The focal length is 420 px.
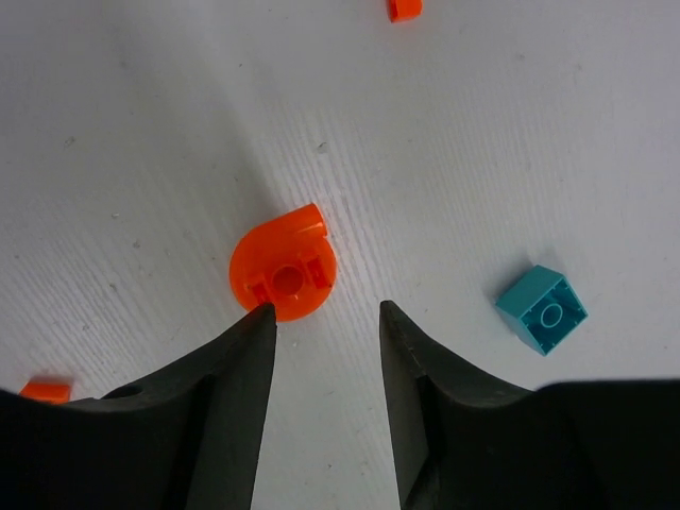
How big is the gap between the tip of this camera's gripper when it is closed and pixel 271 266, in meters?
0.04

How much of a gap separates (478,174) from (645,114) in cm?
10.1

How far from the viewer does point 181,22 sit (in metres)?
0.15

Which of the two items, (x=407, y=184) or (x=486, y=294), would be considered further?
(x=486, y=294)

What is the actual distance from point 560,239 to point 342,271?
0.12 meters

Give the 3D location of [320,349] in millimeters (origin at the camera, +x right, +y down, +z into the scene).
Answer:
(-11, 44, 202)

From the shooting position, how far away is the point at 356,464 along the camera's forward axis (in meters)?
0.23

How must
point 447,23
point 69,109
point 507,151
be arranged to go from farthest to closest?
point 507,151 → point 447,23 → point 69,109

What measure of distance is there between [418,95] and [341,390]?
0.14 metres

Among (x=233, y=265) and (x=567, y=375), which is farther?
(x=567, y=375)

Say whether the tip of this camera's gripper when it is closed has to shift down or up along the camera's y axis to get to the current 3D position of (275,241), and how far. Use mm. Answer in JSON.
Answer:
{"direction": "up", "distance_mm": 26}

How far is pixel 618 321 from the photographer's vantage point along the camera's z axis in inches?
9.93

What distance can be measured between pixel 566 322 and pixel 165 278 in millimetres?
193

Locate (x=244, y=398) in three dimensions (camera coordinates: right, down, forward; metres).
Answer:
(-0.022, 0.032, 0.095)

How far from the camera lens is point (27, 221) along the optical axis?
0.15 meters

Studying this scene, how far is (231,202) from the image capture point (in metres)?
0.17

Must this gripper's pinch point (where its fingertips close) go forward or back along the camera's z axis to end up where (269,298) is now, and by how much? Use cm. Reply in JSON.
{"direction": "forward", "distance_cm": 2.5}

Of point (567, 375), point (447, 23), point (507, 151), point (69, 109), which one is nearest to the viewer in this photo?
point (69, 109)

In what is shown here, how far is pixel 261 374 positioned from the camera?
0.12 m

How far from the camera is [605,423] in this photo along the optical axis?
3.2 cm

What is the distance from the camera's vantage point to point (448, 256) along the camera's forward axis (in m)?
0.21

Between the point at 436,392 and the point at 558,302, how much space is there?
0.17 metres

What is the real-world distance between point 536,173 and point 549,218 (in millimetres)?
26

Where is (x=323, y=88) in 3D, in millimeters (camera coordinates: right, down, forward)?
(-8, -69, 170)

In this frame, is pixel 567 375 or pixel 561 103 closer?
pixel 561 103

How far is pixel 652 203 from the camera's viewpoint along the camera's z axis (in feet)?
0.77

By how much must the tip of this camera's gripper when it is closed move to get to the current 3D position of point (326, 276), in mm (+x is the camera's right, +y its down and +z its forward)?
(-1, -11, 29)
